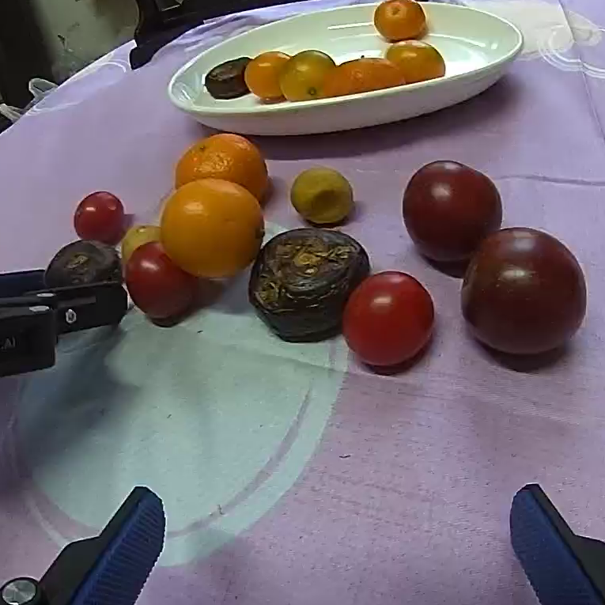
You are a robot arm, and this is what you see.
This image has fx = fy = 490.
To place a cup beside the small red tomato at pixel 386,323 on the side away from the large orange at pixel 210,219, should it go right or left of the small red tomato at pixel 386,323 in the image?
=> Right.
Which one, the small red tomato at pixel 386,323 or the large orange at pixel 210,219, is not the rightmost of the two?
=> The large orange.
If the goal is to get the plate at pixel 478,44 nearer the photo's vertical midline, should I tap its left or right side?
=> Right.
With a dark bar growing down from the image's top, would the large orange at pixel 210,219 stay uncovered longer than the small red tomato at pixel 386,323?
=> No.
